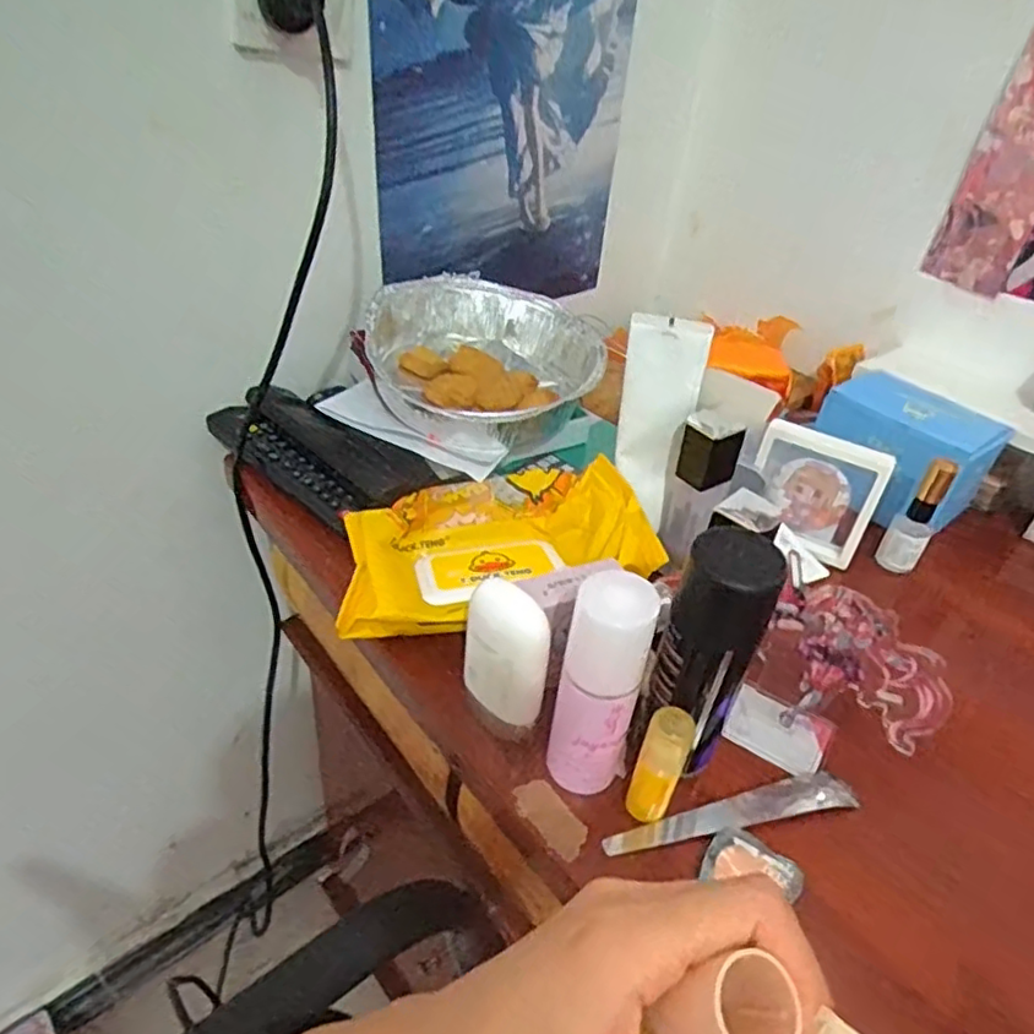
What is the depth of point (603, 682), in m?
0.33
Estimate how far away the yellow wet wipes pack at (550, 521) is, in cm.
48.2
